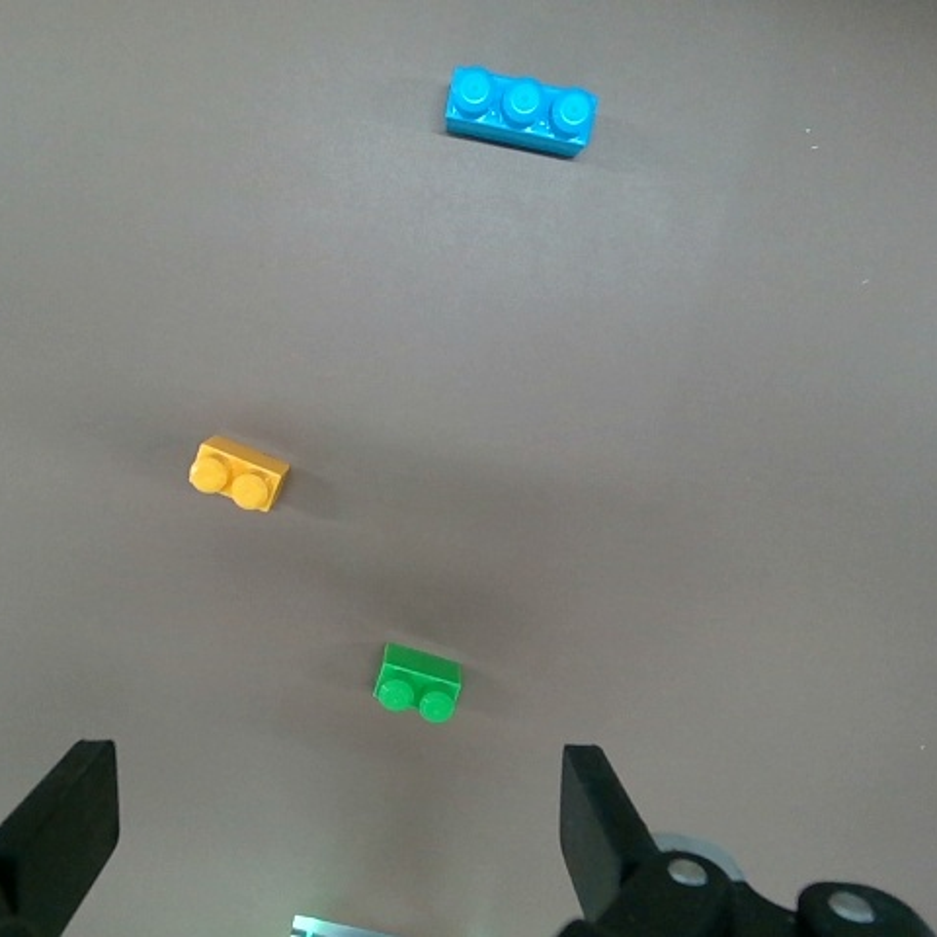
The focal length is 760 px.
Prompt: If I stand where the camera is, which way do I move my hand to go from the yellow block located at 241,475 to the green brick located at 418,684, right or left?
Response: Right.

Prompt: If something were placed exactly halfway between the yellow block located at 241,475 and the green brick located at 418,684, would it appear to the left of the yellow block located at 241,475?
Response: No.

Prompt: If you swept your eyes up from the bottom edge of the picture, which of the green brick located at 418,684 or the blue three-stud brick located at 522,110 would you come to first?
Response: The green brick.

